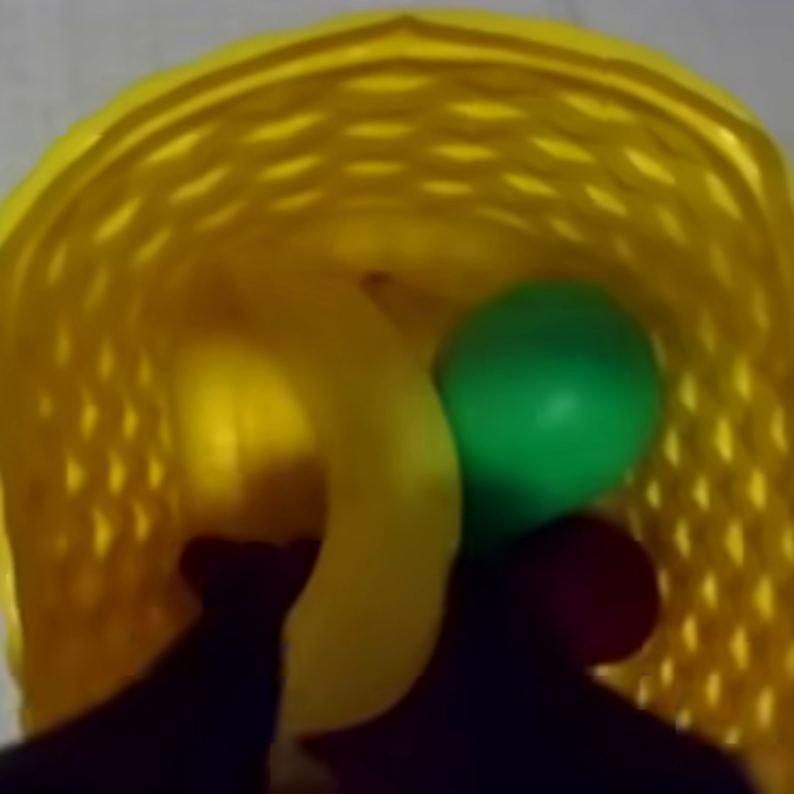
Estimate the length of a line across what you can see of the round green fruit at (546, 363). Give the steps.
Real size ≈ 5.9 cm
Endpoints: (533, 281), (570, 511)
Apparent size = √((570 - 533)² + (511 - 281)²) = 233 px
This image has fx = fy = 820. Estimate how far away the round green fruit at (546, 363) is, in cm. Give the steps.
Depth = focal length · real size / apparent size = 820 · 5.9 / 233 = 20.8 cm
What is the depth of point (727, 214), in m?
0.178
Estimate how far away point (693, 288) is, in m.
0.198
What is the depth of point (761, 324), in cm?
17.8
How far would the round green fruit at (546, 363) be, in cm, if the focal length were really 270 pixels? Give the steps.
Depth = focal length · real size / apparent size = 270 · 5.9 / 233 = 6.8 cm
